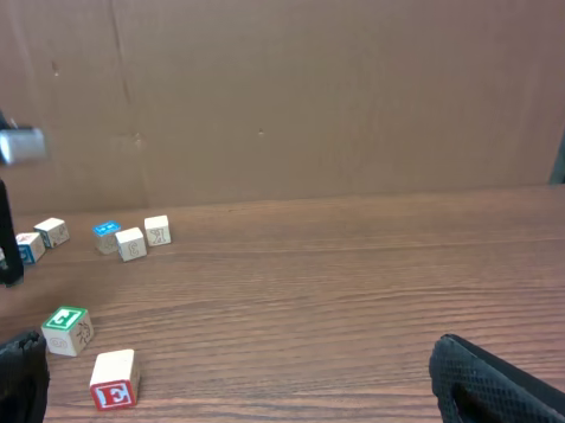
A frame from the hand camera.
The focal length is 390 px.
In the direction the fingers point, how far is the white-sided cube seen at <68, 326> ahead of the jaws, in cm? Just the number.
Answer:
19.4
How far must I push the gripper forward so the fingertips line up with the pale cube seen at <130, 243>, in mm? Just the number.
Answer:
350
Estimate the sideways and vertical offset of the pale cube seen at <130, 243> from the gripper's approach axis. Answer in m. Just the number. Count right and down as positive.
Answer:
[-0.149, 0.165]
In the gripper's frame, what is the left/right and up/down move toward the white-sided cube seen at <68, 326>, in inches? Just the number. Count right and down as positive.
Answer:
[-6.3, 6.4]
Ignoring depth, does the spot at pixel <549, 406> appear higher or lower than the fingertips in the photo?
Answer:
lower
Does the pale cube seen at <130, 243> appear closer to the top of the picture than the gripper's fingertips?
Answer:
yes
